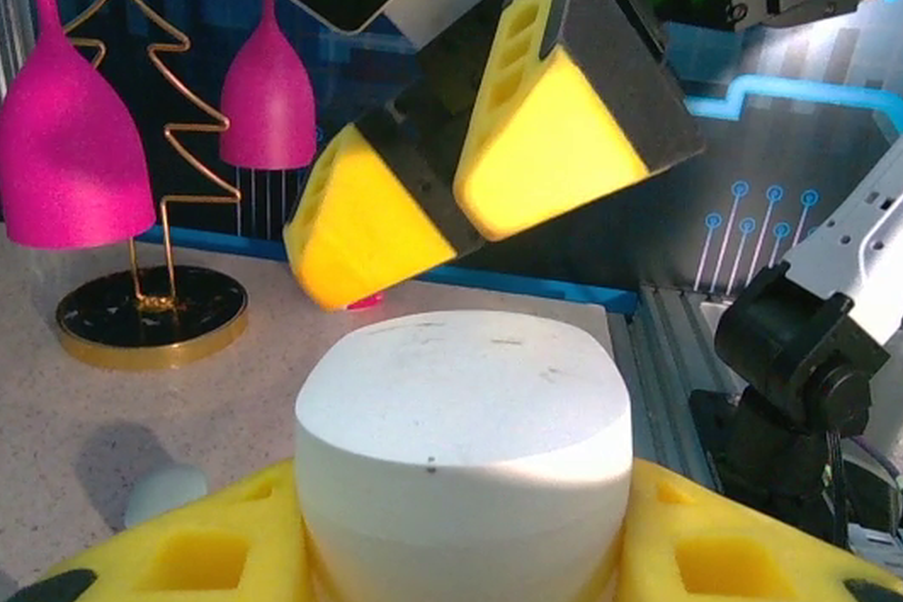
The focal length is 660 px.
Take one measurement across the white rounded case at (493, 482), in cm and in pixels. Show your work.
Actual size ≈ 3.8 cm
Opposite edges: (296, 482), (630, 482)
Size in pixels = 630 − 296 = 334 px
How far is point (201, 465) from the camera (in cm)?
43.3
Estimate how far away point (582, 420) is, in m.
0.07
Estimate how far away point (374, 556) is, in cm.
7.0
